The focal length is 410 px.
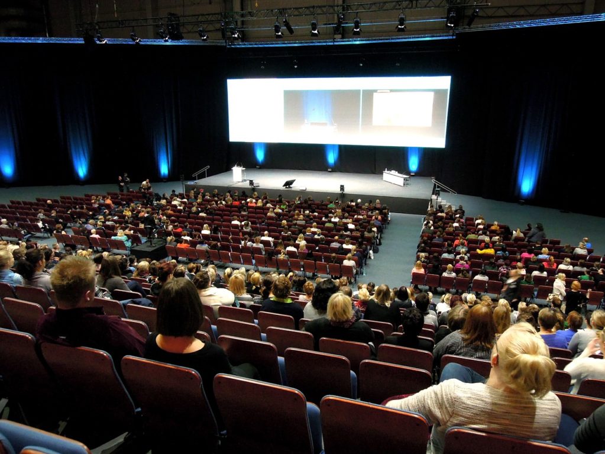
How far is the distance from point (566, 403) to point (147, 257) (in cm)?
989

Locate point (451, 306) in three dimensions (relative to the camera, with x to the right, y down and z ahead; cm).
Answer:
(243, 130, 660)

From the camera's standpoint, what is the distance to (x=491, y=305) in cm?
513

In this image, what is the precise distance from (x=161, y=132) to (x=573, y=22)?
19381 mm

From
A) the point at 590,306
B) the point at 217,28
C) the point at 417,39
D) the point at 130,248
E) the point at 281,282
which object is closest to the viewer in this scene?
the point at 281,282

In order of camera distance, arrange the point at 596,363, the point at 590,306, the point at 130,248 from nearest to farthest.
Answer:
the point at 596,363 < the point at 590,306 < the point at 130,248

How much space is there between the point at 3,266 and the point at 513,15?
19750 millimetres

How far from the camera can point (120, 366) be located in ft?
7.88

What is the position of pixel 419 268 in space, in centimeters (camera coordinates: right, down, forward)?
(270, 96, 938)

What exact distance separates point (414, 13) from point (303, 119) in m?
7.13

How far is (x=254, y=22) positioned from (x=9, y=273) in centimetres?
1979

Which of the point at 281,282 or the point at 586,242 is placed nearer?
the point at 281,282

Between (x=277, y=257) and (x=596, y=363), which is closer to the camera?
(x=596, y=363)

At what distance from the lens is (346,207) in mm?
15030

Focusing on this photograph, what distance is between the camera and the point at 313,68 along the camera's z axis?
21.7 meters

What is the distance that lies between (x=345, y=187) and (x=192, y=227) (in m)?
8.21

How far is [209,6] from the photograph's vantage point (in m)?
21.4

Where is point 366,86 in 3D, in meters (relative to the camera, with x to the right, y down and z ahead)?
(3.15, -6.85, 19.81)

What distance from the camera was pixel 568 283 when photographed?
8.83 metres

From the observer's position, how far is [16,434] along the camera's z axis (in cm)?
161

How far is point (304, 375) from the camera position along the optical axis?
298 cm

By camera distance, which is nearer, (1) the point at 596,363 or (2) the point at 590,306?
(1) the point at 596,363

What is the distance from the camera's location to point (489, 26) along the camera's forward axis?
15.6 metres
